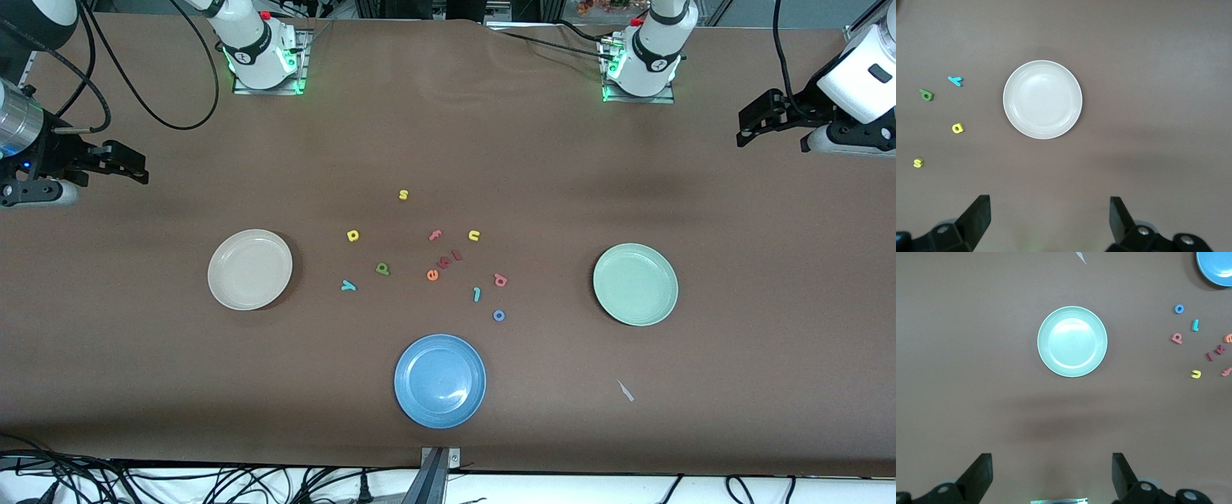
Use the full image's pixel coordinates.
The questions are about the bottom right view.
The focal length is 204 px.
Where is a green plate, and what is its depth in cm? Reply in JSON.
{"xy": [1072, 342], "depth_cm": 59.3}
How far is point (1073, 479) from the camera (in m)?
0.675
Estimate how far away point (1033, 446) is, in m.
0.652
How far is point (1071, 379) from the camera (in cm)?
61.7
